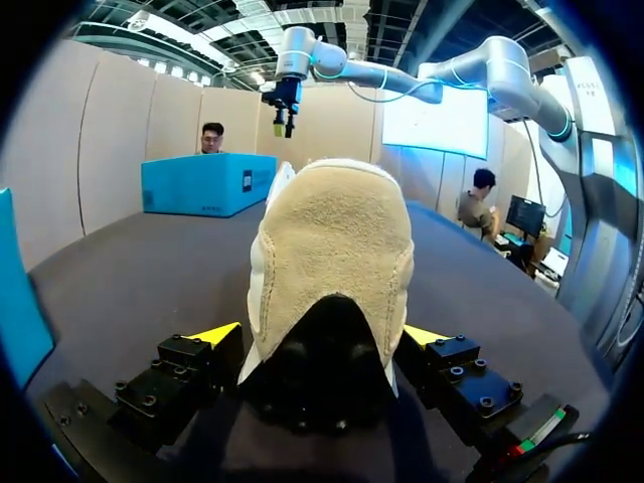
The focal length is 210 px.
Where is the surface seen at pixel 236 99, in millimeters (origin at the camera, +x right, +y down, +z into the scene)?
(-1042, -1855, 2055)

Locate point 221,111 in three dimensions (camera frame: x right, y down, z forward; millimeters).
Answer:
(-1197, -1656, 2014)

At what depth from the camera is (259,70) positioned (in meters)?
3.766

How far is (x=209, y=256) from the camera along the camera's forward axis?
25.6cm

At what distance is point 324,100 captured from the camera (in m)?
2.048

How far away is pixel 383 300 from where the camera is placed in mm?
65

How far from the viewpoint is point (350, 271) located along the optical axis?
0.205 feet

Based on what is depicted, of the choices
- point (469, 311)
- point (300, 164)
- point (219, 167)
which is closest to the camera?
point (469, 311)

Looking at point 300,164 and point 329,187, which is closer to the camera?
point 329,187

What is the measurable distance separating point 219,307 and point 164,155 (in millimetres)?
2266

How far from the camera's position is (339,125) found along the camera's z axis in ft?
6.941

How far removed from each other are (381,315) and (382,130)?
222.4cm

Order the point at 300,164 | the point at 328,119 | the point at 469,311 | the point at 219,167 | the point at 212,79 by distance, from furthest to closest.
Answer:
the point at 212,79 > the point at 300,164 > the point at 328,119 > the point at 219,167 > the point at 469,311

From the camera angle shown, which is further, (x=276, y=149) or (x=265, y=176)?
(x=276, y=149)

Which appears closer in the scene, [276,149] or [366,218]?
[366,218]

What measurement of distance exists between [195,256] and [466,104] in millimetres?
2069

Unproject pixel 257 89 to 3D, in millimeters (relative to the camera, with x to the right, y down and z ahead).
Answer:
(-1546, -3882, 4019)

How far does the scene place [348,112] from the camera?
2034 mm

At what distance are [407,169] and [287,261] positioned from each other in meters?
2.309

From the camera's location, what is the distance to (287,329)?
2.55 inches

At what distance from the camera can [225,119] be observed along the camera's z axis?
6.869 ft

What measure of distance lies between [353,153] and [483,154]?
54.64 inches

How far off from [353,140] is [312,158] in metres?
0.522
